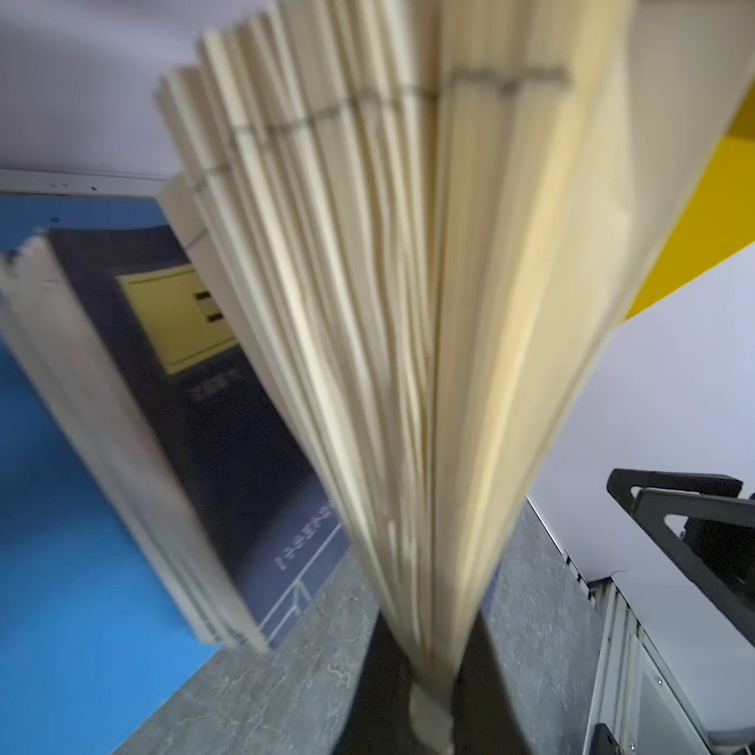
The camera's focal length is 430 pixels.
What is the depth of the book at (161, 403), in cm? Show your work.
True size ≈ 13.5 cm
Edge pixels: (53, 229), (295, 619)
Size in pixels = √((295 - 53)² + (619 - 229)²) = 459 px
Depth = focal length × true size / size in pixels = 430 × 13.5 / 459 = 12.6 cm
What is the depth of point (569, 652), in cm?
52.8
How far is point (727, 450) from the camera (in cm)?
54.9
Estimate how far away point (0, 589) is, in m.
0.131
